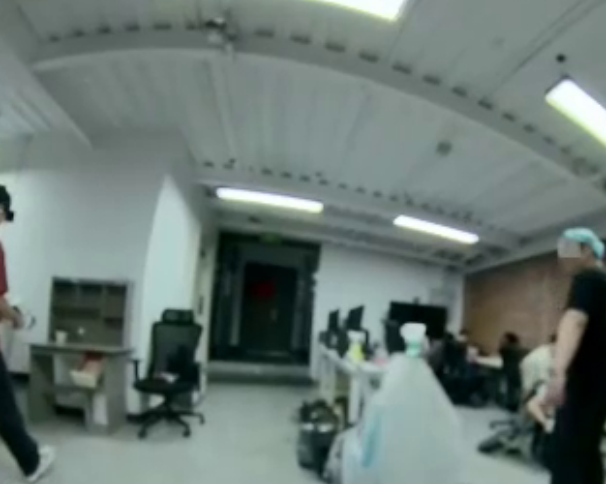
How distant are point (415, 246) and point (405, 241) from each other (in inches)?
11.22

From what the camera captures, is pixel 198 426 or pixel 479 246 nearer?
pixel 198 426

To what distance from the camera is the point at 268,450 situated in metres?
1.94

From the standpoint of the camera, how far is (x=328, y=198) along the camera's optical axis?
391.3cm

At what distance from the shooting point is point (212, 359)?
4.78m

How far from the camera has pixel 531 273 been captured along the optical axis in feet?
12.01

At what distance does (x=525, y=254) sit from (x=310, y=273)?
365.6cm

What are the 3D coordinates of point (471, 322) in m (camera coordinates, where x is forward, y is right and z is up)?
(4.699, 3.110, -1.382)

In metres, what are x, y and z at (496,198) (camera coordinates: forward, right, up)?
(3.284, 2.355, 0.708)

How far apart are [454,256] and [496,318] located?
148.1cm

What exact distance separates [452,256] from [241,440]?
4.71 metres

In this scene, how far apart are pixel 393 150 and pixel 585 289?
2467mm

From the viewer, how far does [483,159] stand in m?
2.72

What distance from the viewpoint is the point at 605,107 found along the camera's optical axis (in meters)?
1.22

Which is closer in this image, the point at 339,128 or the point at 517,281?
the point at 339,128

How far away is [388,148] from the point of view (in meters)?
3.02

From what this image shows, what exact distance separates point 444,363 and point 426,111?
3422mm

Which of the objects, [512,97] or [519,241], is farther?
[519,241]

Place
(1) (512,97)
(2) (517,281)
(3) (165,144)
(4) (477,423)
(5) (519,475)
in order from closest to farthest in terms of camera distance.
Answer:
(5) (519,475)
(1) (512,97)
(4) (477,423)
(3) (165,144)
(2) (517,281)

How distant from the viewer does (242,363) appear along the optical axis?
188.41 inches

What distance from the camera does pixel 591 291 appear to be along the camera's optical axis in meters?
0.80

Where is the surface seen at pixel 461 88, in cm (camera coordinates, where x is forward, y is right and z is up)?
(202.0, 107.1, 124.3)

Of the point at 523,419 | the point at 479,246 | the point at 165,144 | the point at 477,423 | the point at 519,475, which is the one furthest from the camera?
the point at 479,246
